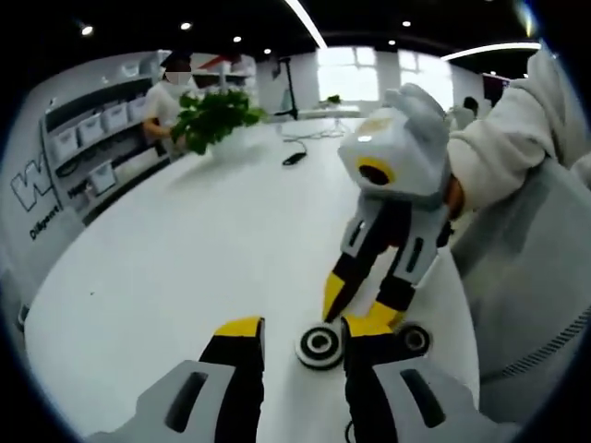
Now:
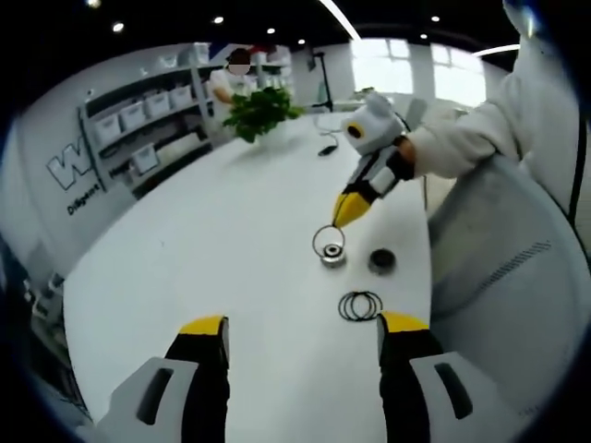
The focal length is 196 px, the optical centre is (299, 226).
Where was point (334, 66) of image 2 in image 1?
[299, 76]
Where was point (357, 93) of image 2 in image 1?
[322, 102]
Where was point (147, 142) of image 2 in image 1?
[105, 159]
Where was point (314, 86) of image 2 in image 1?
[278, 94]
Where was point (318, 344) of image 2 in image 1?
out of view
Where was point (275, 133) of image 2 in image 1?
[231, 141]
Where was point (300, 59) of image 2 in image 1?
[265, 69]
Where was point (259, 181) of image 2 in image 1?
[206, 204]
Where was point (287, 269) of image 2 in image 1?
hidden
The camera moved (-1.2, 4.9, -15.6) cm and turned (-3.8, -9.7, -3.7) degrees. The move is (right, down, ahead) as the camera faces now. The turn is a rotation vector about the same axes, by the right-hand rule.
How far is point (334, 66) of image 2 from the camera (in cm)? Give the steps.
In image 1: (299, 76)
Lens distortion: too large to triangulate
Depth by eye ≈ 365.9 cm
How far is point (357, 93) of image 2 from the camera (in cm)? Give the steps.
In image 1: (322, 102)
Lens distortion: too large to triangulate
Depth by eye ≈ 358.8 cm
